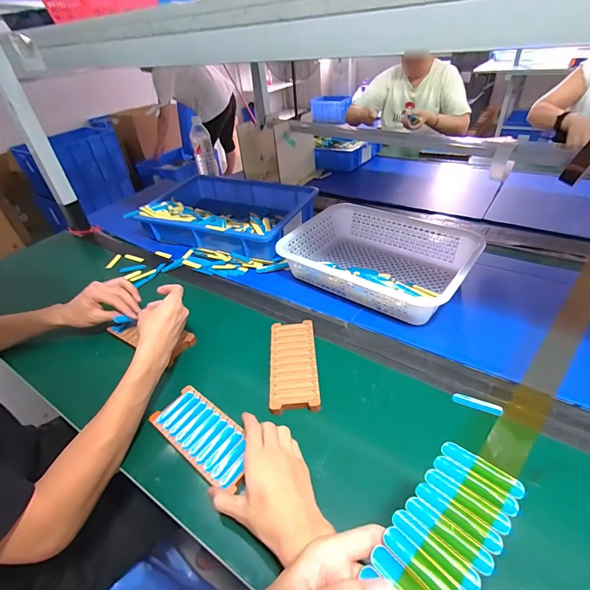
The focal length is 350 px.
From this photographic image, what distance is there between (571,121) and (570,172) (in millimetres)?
769

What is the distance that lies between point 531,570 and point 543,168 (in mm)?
1272

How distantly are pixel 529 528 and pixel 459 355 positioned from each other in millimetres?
244

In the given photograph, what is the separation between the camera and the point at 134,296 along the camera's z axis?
651 millimetres

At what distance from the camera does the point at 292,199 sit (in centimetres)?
97.5

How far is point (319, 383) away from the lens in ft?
1.736

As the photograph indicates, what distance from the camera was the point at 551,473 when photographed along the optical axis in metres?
0.411

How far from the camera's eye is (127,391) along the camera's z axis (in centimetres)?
46.7

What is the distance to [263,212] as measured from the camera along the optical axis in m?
1.003

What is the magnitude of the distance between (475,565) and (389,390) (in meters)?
0.290

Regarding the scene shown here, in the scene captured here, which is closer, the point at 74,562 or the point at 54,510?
the point at 54,510

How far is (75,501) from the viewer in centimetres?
40.7

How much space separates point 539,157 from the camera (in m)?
1.280

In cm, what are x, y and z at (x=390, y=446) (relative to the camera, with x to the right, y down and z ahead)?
(12.7, 20.2, 46.3)

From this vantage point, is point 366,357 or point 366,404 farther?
point 366,357

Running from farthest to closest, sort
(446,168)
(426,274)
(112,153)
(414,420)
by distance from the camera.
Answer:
(112,153) → (446,168) → (426,274) → (414,420)

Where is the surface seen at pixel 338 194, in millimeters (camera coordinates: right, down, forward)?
(147, -337, 1168)

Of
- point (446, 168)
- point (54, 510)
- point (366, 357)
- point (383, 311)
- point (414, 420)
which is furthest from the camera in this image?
point (446, 168)

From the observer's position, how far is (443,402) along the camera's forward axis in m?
0.492

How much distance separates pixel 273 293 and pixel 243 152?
609 millimetres

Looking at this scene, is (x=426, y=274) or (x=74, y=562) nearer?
(x=74, y=562)

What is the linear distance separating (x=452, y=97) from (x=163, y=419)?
5.561ft

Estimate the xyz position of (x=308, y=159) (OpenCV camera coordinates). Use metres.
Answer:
(0.049, -0.481, 1.232)
